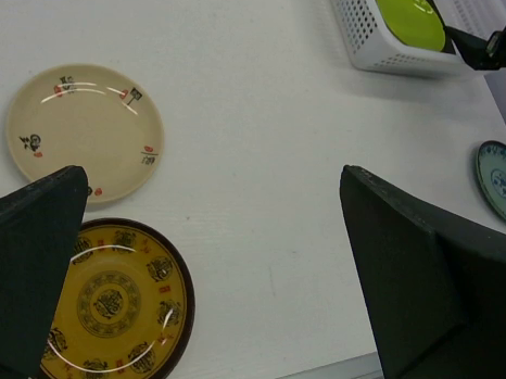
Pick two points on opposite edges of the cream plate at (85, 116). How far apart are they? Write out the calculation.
Real span ≈ 15.0 cm
Edges: (12, 103), (159, 157)
Span in pixels = √((159 − 12)² + (157 − 103)²) = 157 px
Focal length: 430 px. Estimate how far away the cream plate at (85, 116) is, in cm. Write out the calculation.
Distance = focal length × real span / span in pixels = 430 × 15.0 / 157 = 41.1 cm
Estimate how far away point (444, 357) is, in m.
0.08
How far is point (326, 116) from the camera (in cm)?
58.3
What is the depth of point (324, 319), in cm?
45.1
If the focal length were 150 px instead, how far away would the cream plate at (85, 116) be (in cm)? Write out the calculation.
Distance = focal length × real span / span in pixels = 150 × 15.0 / 157 = 14.3 cm
